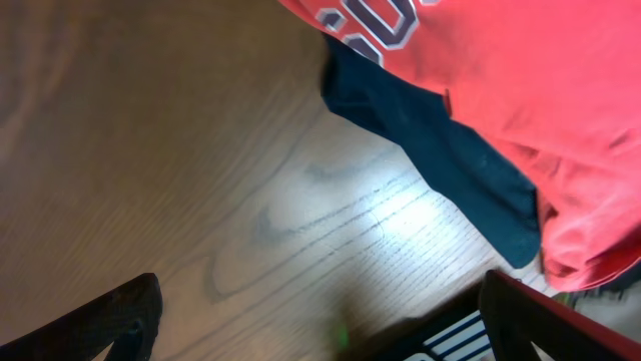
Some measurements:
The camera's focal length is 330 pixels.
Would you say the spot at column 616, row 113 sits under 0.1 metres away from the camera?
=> no
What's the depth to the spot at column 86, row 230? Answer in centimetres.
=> ~29.7 centimetres
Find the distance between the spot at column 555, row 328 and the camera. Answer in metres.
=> ~0.066 metres
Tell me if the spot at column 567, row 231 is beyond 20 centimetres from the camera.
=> yes
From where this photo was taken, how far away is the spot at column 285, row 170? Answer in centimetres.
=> ~26.6 centimetres
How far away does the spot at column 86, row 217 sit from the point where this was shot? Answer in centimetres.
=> ~29.1 centimetres
